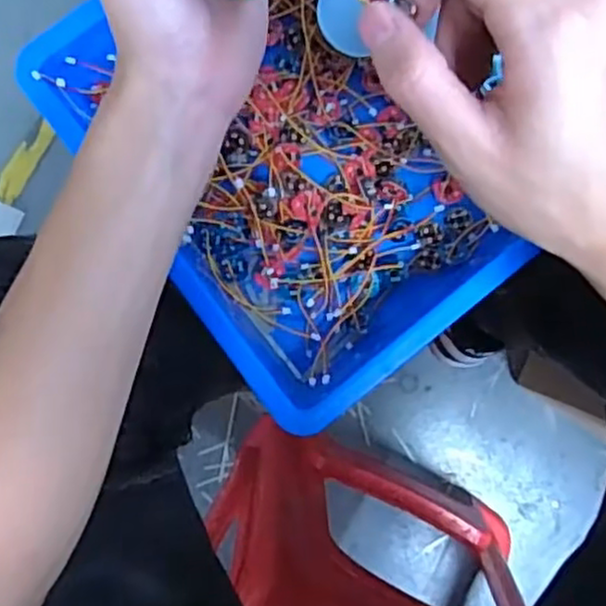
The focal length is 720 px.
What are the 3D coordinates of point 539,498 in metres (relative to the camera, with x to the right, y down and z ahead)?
(0.309, 0.251, 0.957)

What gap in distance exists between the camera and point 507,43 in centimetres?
20.7

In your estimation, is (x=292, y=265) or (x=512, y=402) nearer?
(x=292, y=265)

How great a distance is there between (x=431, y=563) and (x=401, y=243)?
60.9cm

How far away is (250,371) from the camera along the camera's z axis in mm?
433

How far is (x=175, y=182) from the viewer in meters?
0.294

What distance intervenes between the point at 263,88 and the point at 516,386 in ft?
2.023

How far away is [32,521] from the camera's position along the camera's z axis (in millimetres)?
298

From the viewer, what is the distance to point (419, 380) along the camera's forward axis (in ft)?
3.143

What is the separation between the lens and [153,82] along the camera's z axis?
0.888 feet

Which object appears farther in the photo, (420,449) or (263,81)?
(420,449)

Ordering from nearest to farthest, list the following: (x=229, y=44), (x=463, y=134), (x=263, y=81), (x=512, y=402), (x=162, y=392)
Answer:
(x=463, y=134), (x=229, y=44), (x=162, y=392), (x=263, y=81), (x=512, y=402)

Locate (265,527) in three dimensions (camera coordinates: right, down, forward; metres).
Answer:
(-0.034, 0.204, 0.682)

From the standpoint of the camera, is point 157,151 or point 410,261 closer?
point 157,151

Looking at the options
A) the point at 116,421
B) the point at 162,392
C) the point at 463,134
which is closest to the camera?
the point at 463,134

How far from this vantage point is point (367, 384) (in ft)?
1.463

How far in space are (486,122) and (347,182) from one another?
0.276 metres

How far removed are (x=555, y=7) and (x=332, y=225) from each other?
29.6cm

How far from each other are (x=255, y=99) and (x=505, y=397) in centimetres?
61.8

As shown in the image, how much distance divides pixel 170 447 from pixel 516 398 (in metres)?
0.652

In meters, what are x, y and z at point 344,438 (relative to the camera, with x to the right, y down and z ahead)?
(0.056, 0.178, 0.975)

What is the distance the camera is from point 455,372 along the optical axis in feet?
3.129

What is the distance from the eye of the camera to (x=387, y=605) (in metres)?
0.595
